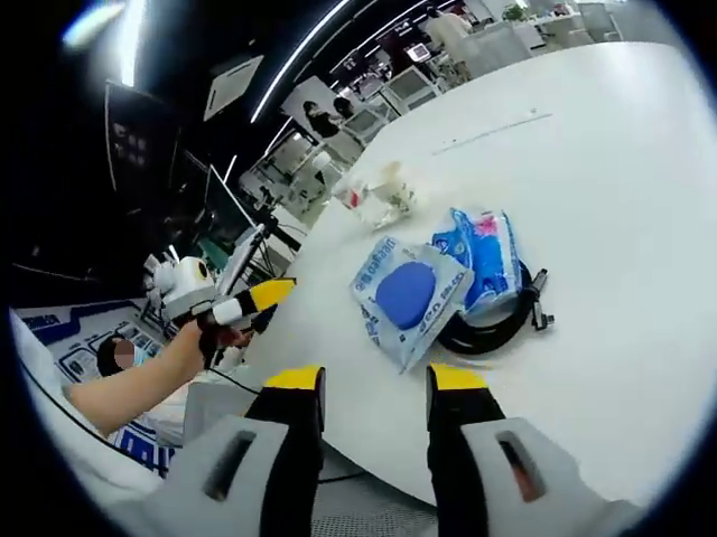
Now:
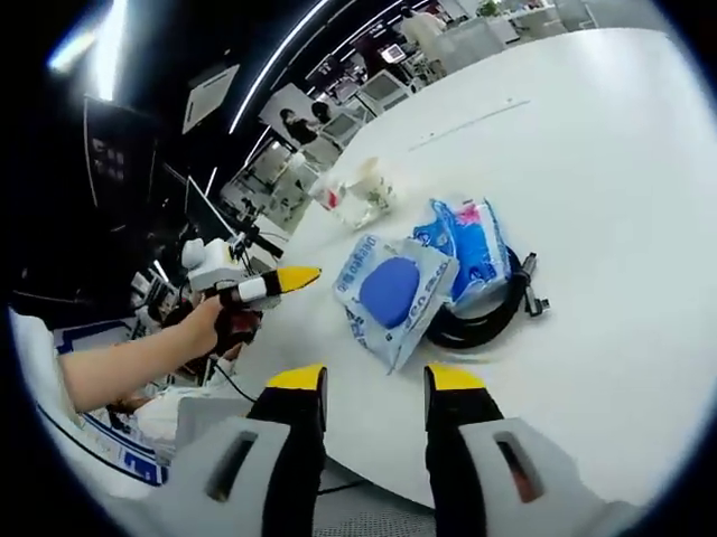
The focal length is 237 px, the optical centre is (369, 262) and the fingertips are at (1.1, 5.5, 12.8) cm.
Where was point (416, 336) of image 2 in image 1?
[429, 340]
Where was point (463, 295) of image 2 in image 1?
[475, 305]
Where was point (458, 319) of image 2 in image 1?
[469, 326]
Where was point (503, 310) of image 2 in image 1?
[511, 321]
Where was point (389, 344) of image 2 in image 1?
[402, 344]
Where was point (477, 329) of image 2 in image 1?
[486, 337]
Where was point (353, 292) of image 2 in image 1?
[370, 292]
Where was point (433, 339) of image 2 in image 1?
[444, 344]
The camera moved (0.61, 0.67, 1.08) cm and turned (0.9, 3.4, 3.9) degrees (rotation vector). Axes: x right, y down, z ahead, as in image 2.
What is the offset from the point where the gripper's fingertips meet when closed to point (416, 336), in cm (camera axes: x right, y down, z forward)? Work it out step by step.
Match in image 1: (429, 340)
Lens distortion: small
Corrected for the turn = (429, 340) rotated by (-0.9, -3.4, -3.9) degrees = (420, 339)
Parallax in x = 420 - 416 = 4 px, too small to triangulate
Depth ≈ 17.1 cm
Right of the camera ≈ 3.6 cm
Down from the camera ≈ 5.6 cm
From the fingertips = (right, down, depth) - fingertips = (3.6, 5.6, 17.1) - (1.1, 5.5, 12.8) = (2.5, 0.1, 4.3) cm
Is that point where the fingertips would close? no
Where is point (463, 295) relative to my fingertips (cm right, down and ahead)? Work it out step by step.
Match in image 1: (475, 305)
Lens distortion: small
Corrected for the turn = (475, 305) rotated by (-0.9, -3.4, -3.9) degrees = (462, 301)
Parallax in y = 301 - 295 = 6 px, too small to triangulate
Depth ≈ 18.0 cm
Right of the camera ≈ 7.6 cm
Down from the camera ≈ 2.7 cm
From the fingertips = (right, down, depth) - fingertips = (7.6, 2.7, 18.0) - (1.1, 5.5, 12.8) = (6.5, -2.8, 5.2) cm
Is that point where the fingertips would close? no
